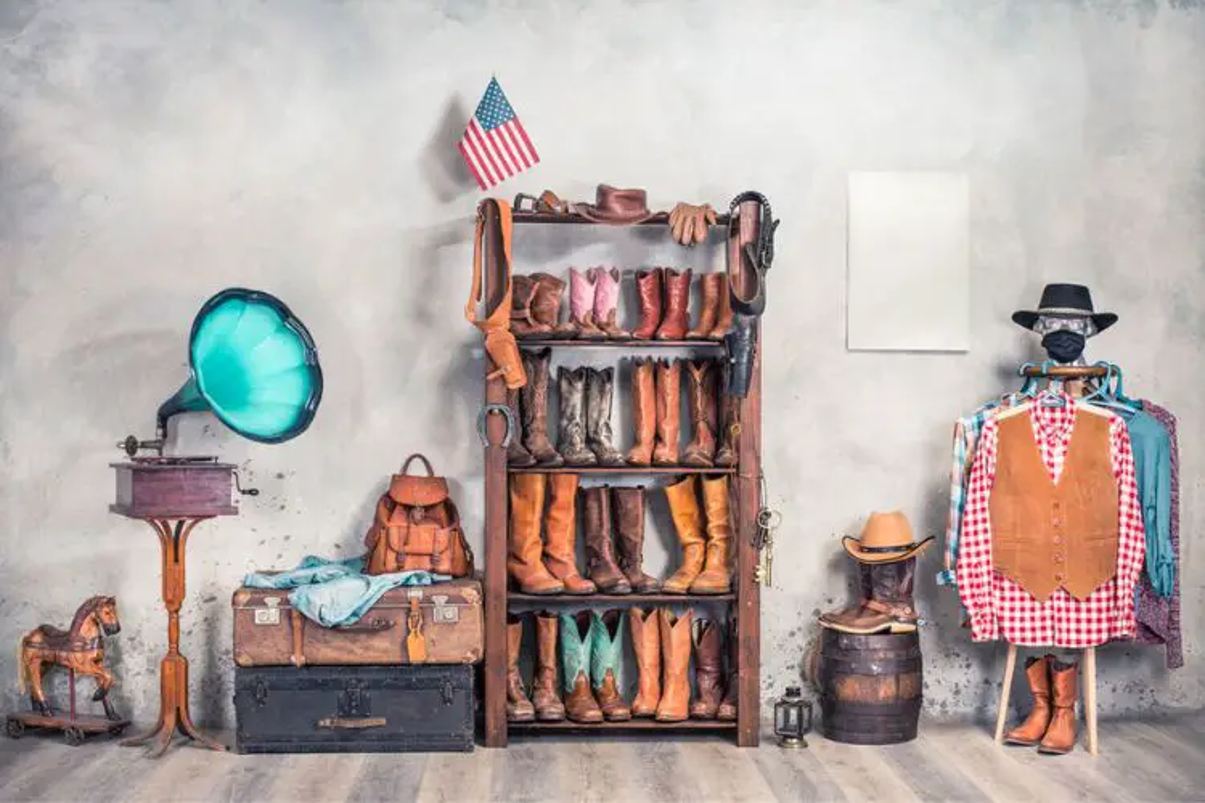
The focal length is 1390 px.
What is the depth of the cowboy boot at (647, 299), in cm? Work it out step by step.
Opposite edges: (650, 268), (646, 339)
Real size ≈ 26.9 cm
Apparent size = √((650 - 646)² + (339 - 268)²) = 71 px
Depth = focal length × real size / apparent size = 1390 × 26.9 / 71 = 526.6 cm
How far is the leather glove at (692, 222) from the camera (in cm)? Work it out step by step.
Opposite edges: (668, 222), (716, 222)
Real size ≈ 17.7 cm
Apparent size = 716 - 668 = 48 px
Depth = focal length × real size / apparent size = 1390 × 17.7 / 48 = 512.6 cm
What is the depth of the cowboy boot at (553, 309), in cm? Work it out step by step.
Opposite edges: (550, 274), (550, 338)
Real size ≈ 24.1 cm
Apparent size = 338 - 274 = 64 px
Depth = focal length × real size / apparent size = 1390 × 24.1 / 64 = 523.4 cm
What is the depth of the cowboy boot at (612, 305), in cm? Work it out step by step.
Opposite edges: (604, 266), (611, 337)
Real size ≈ 26.9 cm
Apparent size = √((611 - 604)² + (337 - 266)²) = 71 px
Depth = focal length × real size / apparent size = 1390 × 26.9 / 71 = 526.6 cm
